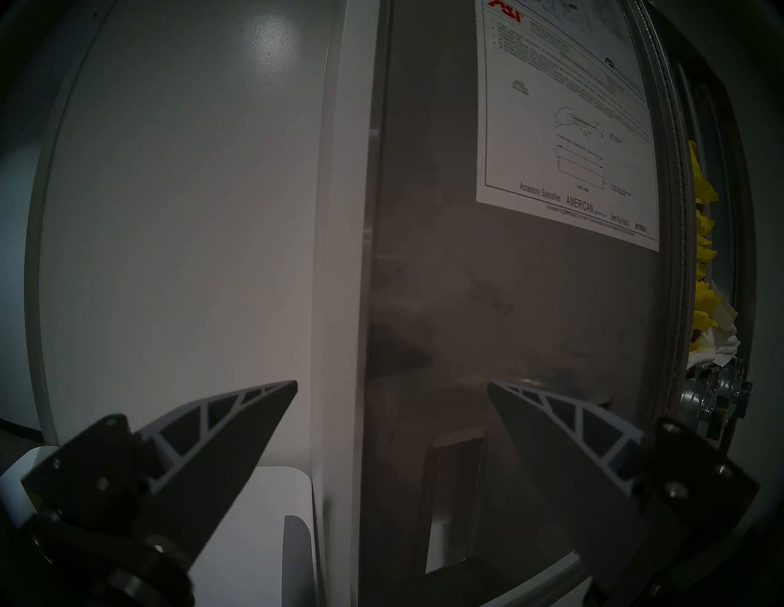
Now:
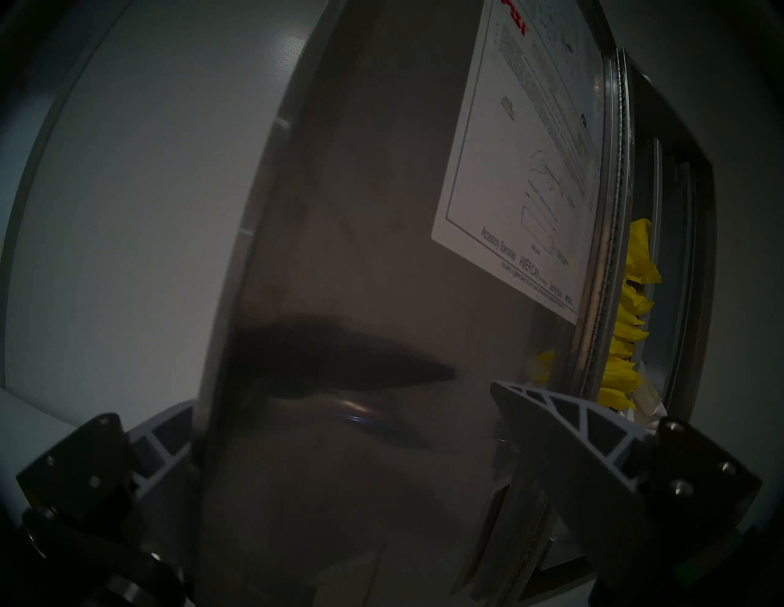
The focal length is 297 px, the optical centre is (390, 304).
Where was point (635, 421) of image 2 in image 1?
[715, 339]
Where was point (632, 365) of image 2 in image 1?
[707, 285]
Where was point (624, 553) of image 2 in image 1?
on the gripper
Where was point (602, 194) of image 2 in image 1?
[659, 119]
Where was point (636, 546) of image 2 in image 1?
on the gripper
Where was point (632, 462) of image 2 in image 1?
on the gripper
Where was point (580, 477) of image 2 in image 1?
on the gripper
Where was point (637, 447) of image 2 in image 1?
on the gripper
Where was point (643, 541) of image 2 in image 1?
on the gripper
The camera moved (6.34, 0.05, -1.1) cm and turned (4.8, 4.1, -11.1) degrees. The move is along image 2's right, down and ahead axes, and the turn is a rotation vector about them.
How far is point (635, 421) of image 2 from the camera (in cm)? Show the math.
In image 1: (715, 339)
Lens distortion: too large to triangulate
Depth ≈ 30.9 cm
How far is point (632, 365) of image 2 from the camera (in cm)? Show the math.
In image 1: (707, 285)
Lens distortion: too large to triangulate
Depth ≈ 30.2 cm
